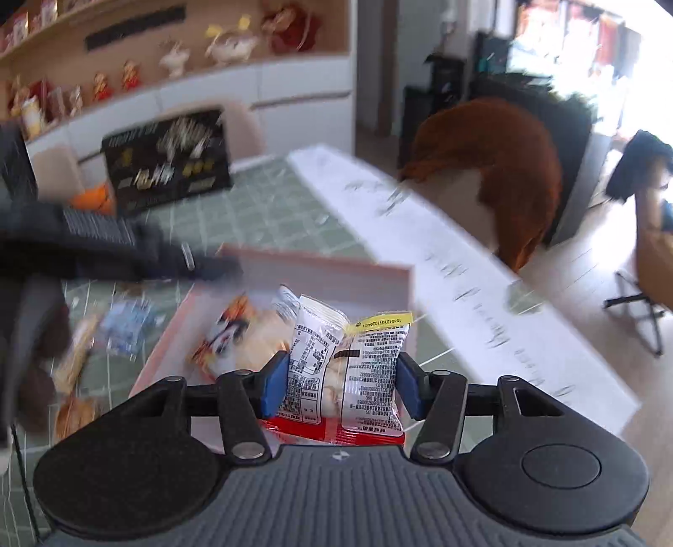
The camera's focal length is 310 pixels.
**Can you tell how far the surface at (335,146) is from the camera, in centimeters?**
approx. 140.1 cm

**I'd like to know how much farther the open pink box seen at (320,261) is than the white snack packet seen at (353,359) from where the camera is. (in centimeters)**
approx. 17.2 cm

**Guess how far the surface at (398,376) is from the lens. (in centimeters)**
approx. 11.7 cm

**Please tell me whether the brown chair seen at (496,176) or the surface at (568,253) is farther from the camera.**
the surface at (568,253)

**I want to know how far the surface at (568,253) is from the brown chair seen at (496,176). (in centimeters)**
approx. 149.5 cm

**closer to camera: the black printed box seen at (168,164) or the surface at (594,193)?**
the black printed box seen at (168,164)

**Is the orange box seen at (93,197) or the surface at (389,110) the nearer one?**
the orange box seen at (93,197)

